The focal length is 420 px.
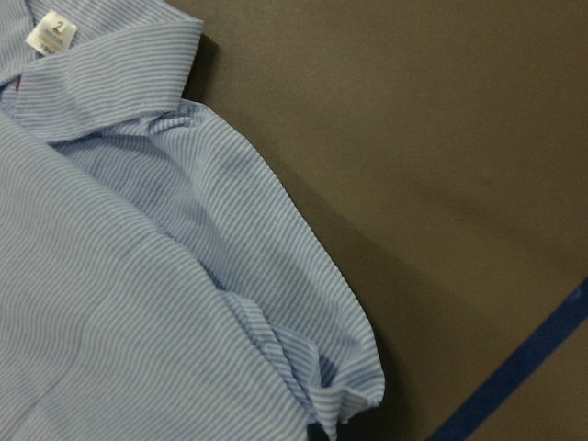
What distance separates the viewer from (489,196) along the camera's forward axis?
0.175 m

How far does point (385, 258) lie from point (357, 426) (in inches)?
2.87

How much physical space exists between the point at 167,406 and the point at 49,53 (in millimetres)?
192

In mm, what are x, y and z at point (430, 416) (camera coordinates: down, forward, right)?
(81, 174, 55)

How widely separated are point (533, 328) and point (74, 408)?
0.205 m

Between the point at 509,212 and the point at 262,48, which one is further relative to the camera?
the point at 262,48

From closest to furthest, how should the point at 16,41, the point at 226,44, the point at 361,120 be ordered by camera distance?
the point at 361,120 → the point at 226,44 → the point at 16,41

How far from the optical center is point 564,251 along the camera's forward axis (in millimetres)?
166

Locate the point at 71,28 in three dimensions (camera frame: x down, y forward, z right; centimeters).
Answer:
(-10.3, 22.8, -12.1)

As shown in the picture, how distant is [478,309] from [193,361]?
0.118 metres

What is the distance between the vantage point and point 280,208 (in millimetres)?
191

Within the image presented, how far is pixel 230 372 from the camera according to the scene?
0.167 m

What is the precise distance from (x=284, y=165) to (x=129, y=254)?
8.0cm

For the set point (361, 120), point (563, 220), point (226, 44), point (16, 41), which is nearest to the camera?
point (563, 220)

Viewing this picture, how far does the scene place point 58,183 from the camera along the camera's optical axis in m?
0.204

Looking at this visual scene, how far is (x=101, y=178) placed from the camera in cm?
22.2

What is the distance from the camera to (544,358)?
0.165m

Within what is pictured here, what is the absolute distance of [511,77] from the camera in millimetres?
178

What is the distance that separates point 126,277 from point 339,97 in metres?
0.125

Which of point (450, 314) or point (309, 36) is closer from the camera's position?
point (450, 314)

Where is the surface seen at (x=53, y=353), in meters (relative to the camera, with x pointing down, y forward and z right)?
(0.064, 0.204, -0.116)

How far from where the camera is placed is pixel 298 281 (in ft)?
0.603

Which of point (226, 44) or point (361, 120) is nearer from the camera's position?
point (361, 120)
